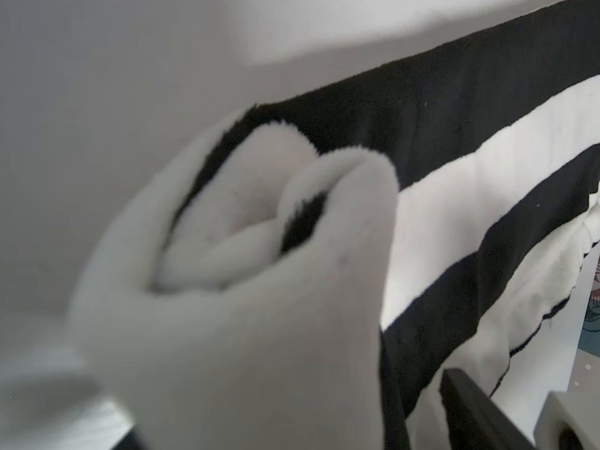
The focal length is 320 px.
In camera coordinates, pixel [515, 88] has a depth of 0.17 m.
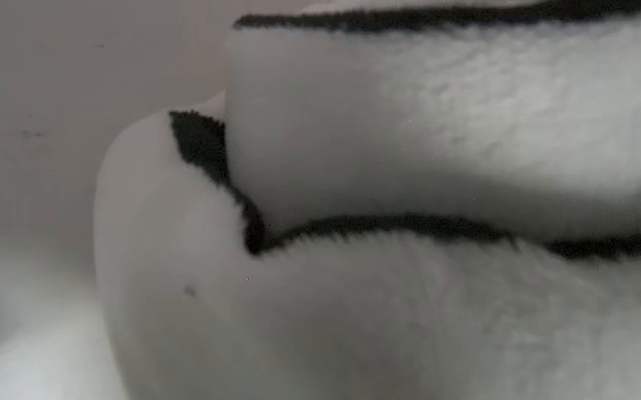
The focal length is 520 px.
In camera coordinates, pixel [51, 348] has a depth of 0.12 m.
